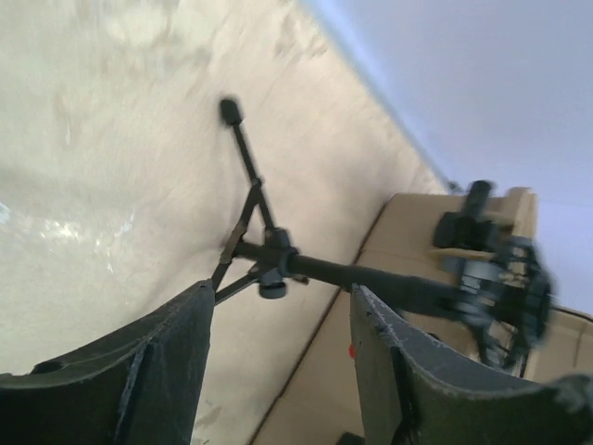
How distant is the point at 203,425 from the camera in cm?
33.4

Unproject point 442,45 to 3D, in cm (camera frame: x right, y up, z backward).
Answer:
(15.2, 18.3, -40.9)

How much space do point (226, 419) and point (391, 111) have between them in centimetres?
41.2

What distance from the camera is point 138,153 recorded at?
0.258m

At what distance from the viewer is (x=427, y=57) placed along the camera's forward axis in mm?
435

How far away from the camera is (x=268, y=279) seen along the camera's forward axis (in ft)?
0.931

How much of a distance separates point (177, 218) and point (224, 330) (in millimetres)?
111

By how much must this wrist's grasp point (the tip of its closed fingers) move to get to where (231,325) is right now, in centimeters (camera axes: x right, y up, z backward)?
(-5.1, -6.4, -19.7)

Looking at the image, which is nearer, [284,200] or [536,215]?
[284,200]

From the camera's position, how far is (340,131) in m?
0.437

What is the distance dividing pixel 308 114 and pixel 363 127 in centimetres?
10.9

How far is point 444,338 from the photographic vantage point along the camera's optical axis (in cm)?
36.2

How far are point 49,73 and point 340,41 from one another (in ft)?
0.950

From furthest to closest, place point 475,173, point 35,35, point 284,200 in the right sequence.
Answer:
point 475,173
point 284,200
point 35,35

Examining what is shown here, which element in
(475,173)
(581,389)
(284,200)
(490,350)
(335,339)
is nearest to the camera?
(581,389)

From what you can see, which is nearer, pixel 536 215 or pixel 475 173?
pixel 536 215

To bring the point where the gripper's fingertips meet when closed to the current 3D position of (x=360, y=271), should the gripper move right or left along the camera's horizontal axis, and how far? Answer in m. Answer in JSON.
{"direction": "right", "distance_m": 0.046}

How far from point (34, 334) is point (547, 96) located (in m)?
0.520

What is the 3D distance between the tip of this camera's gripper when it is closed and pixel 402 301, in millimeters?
103

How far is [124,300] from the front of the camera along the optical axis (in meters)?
0.264

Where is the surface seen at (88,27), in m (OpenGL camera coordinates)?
(-0.117, 0.109, -0.224)

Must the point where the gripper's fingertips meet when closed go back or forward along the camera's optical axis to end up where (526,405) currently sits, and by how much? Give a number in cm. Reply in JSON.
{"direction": "back", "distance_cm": 10.7}

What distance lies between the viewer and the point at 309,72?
1.255 ft

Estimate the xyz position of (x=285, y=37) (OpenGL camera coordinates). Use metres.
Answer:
(-0.009, 0.162, -0.350)

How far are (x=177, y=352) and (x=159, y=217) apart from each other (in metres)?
0.190

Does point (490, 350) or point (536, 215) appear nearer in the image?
point (490, 350)

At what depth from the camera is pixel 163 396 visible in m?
0.091
